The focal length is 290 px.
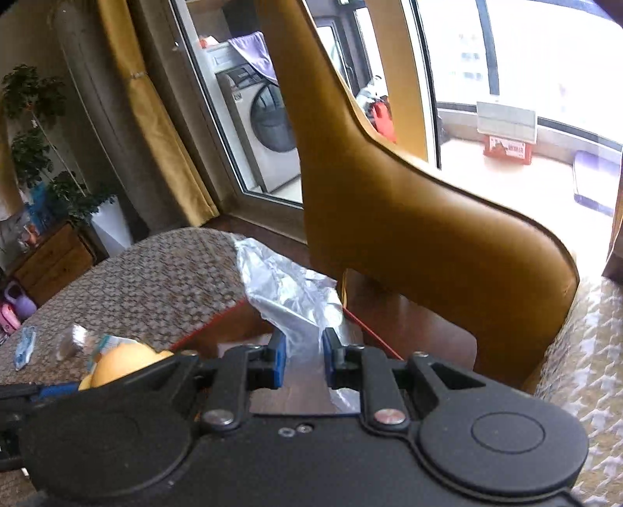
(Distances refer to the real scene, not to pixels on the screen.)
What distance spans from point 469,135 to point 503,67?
619 mm

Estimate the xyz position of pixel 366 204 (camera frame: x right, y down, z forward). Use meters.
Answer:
(0.113, -0.117, 0.527)

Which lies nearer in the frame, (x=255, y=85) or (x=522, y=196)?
(x=522, y=196)

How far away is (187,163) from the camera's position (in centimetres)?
141.9

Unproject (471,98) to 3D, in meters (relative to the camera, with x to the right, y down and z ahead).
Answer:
(1.221, -1.240, 1.612)

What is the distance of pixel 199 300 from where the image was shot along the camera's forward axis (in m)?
0.359

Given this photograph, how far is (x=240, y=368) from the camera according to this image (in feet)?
0.288

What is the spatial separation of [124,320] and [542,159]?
2.255 metres

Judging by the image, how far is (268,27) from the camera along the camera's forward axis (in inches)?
16.88

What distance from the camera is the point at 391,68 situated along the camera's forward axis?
0.552 metres

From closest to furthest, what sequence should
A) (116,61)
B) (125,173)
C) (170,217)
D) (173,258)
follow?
(173,258), (116,61), (125,173), (170,217)

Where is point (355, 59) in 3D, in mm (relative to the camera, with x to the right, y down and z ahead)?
(418, -1747, 1969)

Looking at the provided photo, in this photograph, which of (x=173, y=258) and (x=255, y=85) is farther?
(x=255, y=85)

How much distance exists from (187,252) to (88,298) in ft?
0.820

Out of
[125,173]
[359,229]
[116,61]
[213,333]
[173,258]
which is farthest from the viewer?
[125,173]

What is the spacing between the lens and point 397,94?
59.2 centimetres

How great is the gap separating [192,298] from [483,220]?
0.445m

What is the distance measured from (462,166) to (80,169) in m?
2.357

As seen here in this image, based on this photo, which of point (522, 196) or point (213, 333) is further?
point (522, 196)

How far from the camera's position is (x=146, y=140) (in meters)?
1.241

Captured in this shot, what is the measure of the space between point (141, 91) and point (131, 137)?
11.37 inches

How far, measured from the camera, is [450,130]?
182.3cm

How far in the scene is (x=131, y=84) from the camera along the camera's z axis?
1.053 meters
